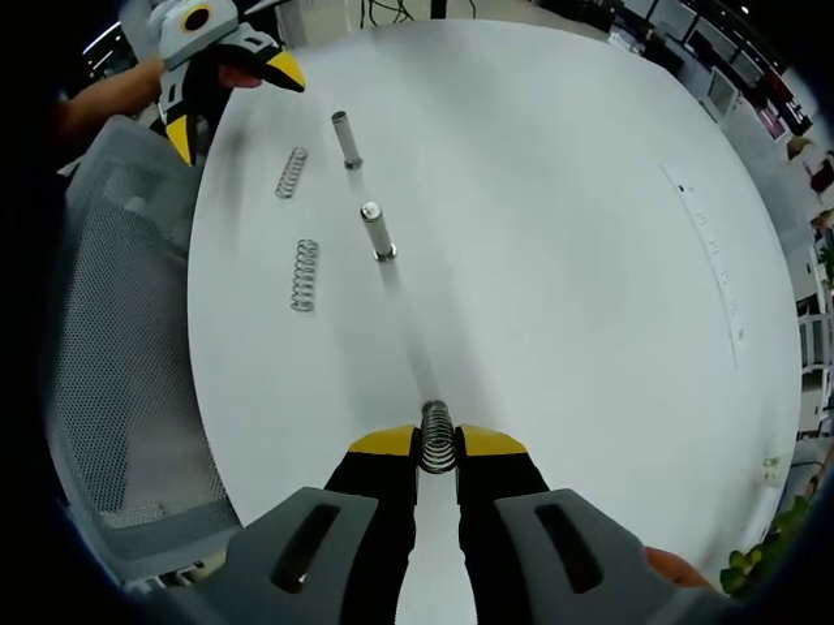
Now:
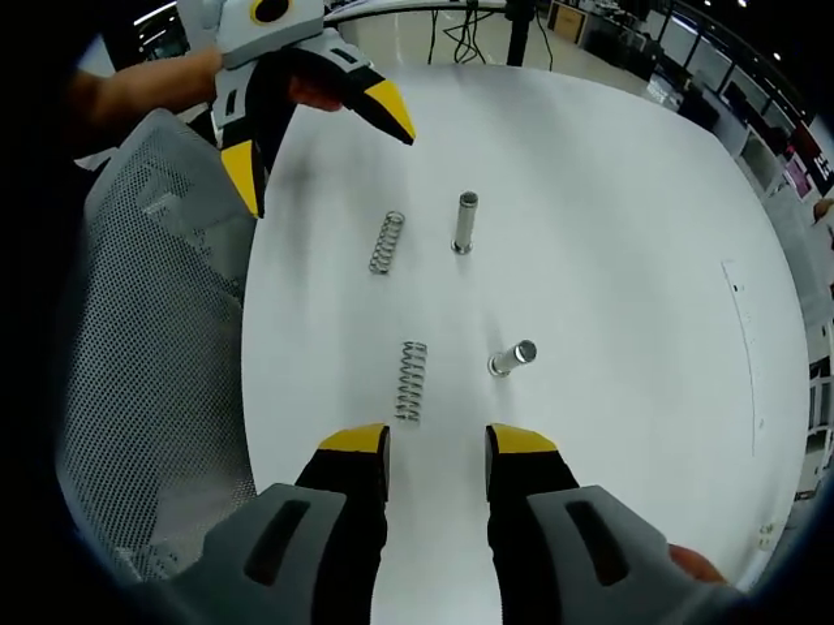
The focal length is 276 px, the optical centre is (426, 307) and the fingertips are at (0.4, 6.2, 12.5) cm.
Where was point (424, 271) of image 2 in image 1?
[322, 189]
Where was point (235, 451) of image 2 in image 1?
[187, 399]
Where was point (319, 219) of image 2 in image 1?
[249, 168]
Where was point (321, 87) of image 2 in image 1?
[243, 69]
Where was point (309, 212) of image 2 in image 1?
[242, 165]
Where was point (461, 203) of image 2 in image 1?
[334, 120]
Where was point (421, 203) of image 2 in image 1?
[327, 139]
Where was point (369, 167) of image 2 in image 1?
[289, 121]
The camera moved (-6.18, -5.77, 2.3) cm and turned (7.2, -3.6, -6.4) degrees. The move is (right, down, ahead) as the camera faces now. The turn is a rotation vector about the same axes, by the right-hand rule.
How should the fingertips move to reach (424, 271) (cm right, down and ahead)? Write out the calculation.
Match in image 1: (322, 189)
Lens distortion: too large to triangulate
Depth ≈ 20.6 cm
Right of the camera = (x - centre x) · depth / focal length = (424 - 426) · 20.6 / 276 = -0.1 cm
Down from the camera = (y - centre y) · depth / focal length = (271 - 307) · 20.6 / 276 = -2.7 cm
Offset = (right, down, depth) - fingertips = (-0.1, -2.7, 20.6) - (0.4, 6.2, 12.5) = (-0.5, -8.9, 8.1) cm
Between the fingers? no
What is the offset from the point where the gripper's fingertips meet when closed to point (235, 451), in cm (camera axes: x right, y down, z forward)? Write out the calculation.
Match in image 1: (187, 399)
Lens distortion: too large to triangulate
Depth ≈ 17.7 cm
Right of the camera ≈ -17.1 cm
Down from the camera ≈ 12.8 cm
Offset = (right, down, depth) - fingertips = (-17.1, 12.8, 17.7) - (0.4, 6.2, 12.5) = (-17.5, 6.6, 5.2) cm
Between the fingers? no
